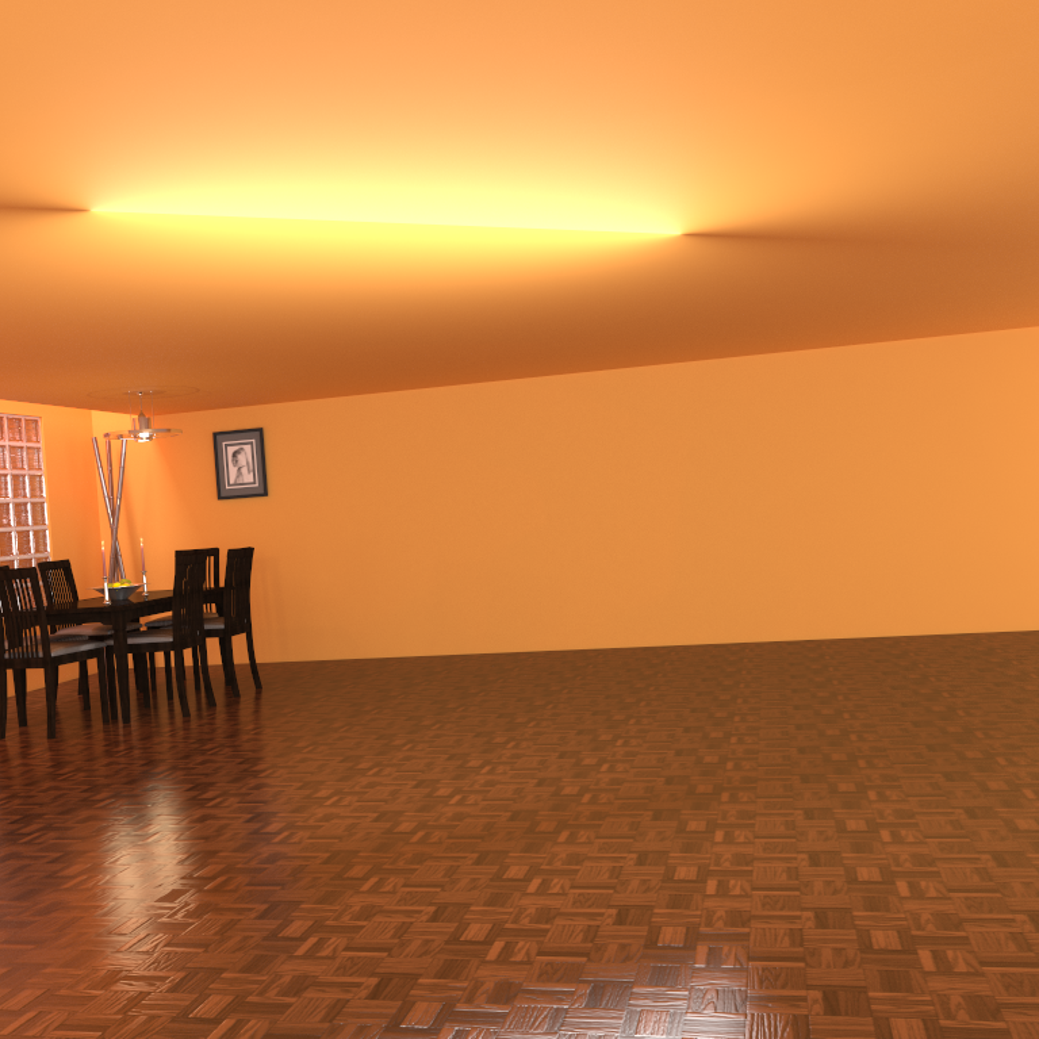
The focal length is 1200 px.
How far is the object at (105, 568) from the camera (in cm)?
616.3
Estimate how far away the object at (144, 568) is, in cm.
670.8
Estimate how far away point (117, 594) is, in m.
6.40
